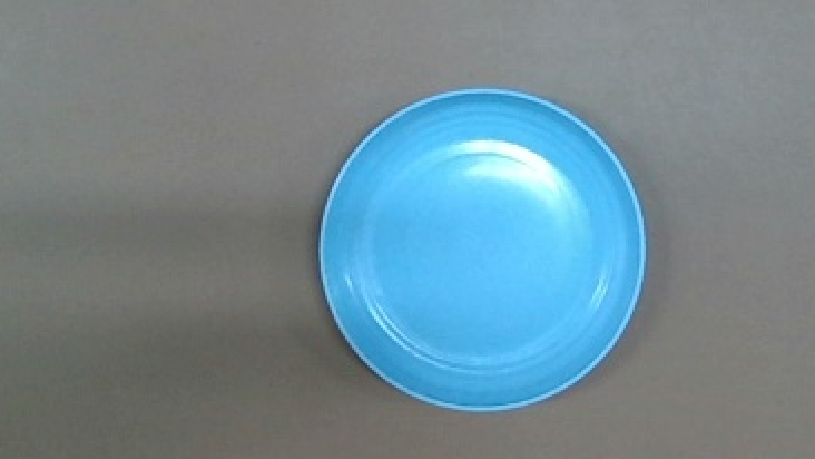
how wide the blue plate located at (486, 250) is?
1) 31.8 cm 2) 50.8 cm 3) 12.4 cm 4) 19.9 cm
4)
Checking: how far is the blue plate located at (486, 250) from my camera right now?
1) 29.8 cm 2) 54.1 cm
2)
